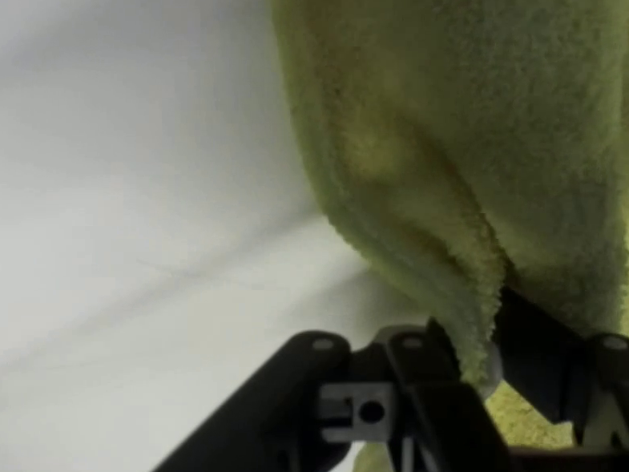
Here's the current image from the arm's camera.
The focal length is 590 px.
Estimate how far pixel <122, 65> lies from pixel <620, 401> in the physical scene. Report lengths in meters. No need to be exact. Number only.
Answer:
0.14
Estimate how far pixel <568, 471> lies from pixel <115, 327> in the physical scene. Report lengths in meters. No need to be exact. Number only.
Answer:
0.15
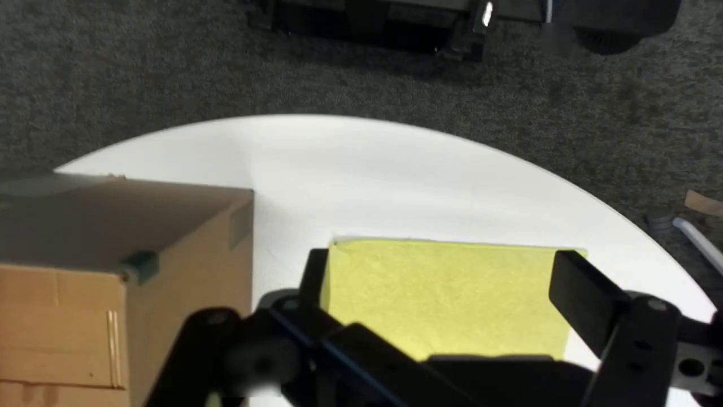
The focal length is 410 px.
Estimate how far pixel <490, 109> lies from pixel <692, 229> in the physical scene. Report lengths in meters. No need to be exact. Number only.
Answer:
0.71
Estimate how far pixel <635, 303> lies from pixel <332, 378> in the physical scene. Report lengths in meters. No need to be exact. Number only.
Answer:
0.09
